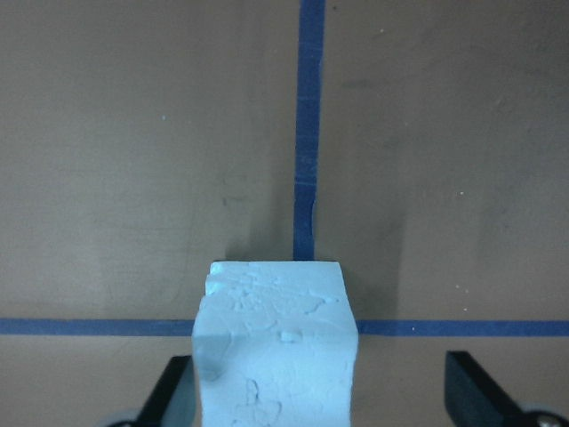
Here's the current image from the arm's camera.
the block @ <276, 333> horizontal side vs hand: left
